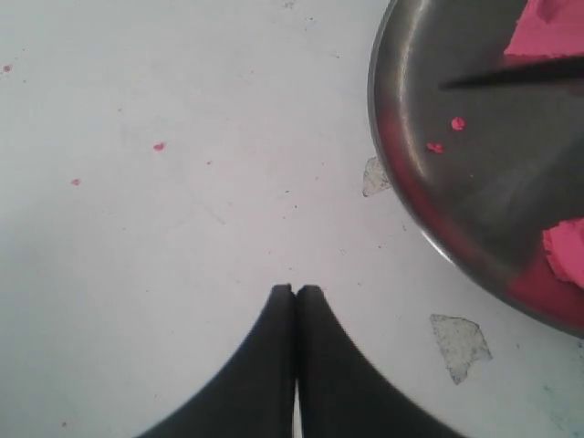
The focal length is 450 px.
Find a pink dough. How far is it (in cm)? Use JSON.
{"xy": [562, 239], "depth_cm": 20.7}
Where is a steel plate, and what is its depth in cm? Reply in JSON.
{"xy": [505, 180], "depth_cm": 22.6}
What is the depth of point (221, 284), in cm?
25.1
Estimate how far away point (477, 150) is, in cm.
23.5
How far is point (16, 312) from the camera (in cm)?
28.0
